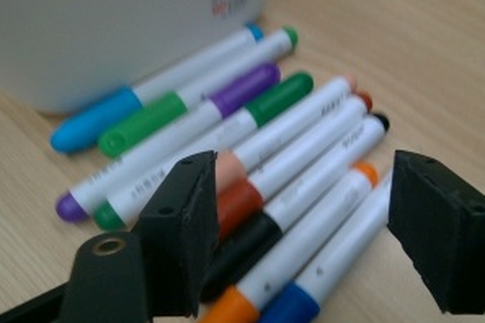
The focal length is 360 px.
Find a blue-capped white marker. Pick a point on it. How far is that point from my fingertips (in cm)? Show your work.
Where the fingertips would meet: pixel (301, 172), depth ≈ 11.2 cm
Blue-capped white marker: pixel (79, 131), depth ≈ 17.5 cm
Ahead = object depth - fingertip depth = 17.5 - 11.2 = 6.3 cm
Right of the fingertips ≈ -10.5 cm
Down from the fingertips ≈ -1.7 cm
Distance = √(ahead² + right² + down²) = √(6.3² + (-10.5)² + (-1.7)²) = 12.4 cm
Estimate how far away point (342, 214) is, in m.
0.166
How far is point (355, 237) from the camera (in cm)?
16.0
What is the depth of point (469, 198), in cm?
7.3
